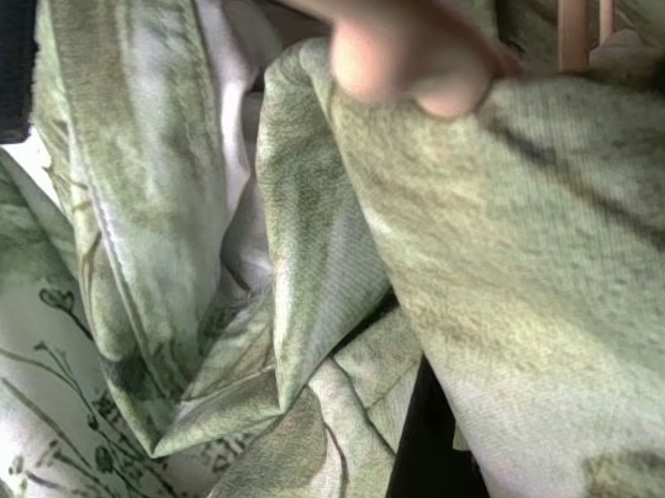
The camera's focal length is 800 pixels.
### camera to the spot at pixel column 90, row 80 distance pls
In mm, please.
About 181 millimeters.

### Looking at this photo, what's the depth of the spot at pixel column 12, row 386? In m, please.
The spot at pixel column 12, row 386 sits about 0.206 meters away.

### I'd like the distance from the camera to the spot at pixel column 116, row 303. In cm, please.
Depth: 19.1 centimeters.

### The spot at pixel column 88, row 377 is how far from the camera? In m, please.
0.218 meters, roughly.

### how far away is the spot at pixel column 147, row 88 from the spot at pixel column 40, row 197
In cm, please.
My estimate is 7.5 centimeters.

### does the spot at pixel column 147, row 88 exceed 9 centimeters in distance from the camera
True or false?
True.

